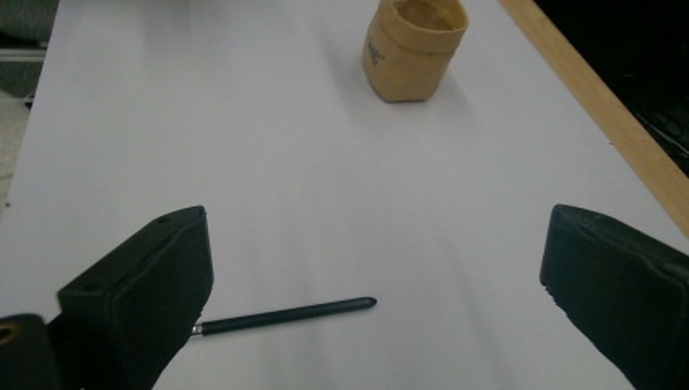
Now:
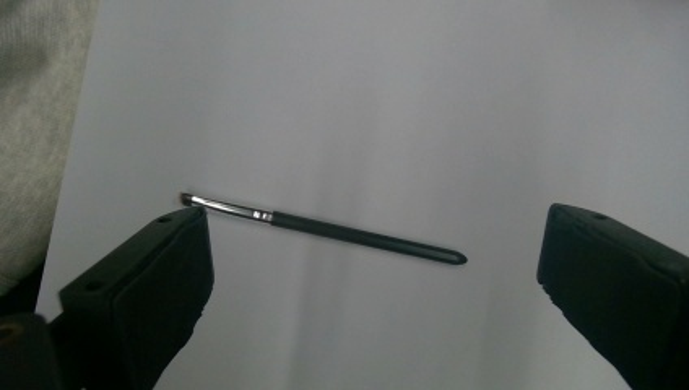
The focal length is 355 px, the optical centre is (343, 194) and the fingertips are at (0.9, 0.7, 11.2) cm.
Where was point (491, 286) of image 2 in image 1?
[405, 315]
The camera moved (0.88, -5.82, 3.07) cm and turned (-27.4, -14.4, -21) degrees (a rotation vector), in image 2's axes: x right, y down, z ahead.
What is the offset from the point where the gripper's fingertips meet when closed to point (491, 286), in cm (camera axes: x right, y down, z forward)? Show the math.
Match in image 1: (405, 315)
Lens distortion: small
Corrected for the turn = (405, 315) rotated by (27.4, 14.4, 21) degrees = (478, 176)
Parallax in y = 176 − 286 = -110 px
Pixels from centre = 176 − 194 = -18 px
Depth = (focal length × move down − pixels from centre × move ahead) ÷ parallax = (355 × (-5.82) − (-18) × 3.07) ÷ (-110) = (-2066.1 − (-55.26)) ÷ (-110) = -2010.84 ÷ (-110) = 18.3 cm
Right of the camera = (x − centre x) × depth ÷ focal length = (491 − 343) × 18.3 ÷ 355 = 7.6 cm
Down from the camera = (y − centre y) × depth ÷ focal length = (286 − 194) × 18.3 ÷ 355 = 4.7 cm
Offset = (right, down, depth) − fingertips = (7.6, 4.7, 18.3) − (0.9, 0.7, 11.2) = (6.7, 4.0, 7.1) cm
Between the fingers? no
